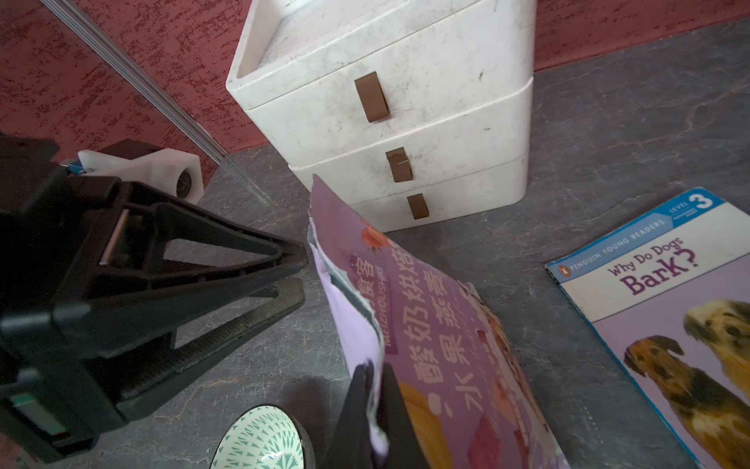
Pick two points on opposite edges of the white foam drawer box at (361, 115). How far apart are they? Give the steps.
Actual size ≈ 27.6 cm
Opposite edges: (247, 115), (530, 115)
Apparent size = 530 − 247 = 283 px
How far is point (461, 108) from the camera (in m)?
0.245
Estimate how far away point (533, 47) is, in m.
0.214
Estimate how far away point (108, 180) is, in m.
0.106
